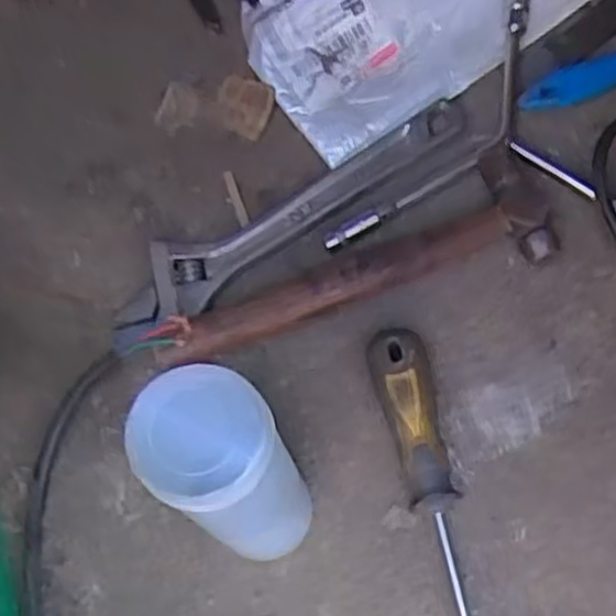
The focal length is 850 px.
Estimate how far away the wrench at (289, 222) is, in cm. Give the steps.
Opposite edges: (136, 293), (466, 132)
Actual span across the line of sight ≈ 22.6 cm
Span in pixels = √((466 − 136)² + (293 − 132)²) = 367 px
Depth = focal length × actual span / span in pixels = 850 × 22.6 / 367 = 52.3 cm
